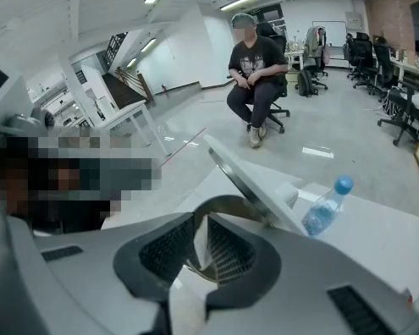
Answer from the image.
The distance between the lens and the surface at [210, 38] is 2.62 meters.
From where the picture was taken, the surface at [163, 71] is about 4.30 meters away.
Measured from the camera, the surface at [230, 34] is 3.02 meters away.
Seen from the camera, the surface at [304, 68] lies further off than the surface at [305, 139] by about 0.48 meters.
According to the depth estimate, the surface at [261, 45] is 0.78 meters from the camera.
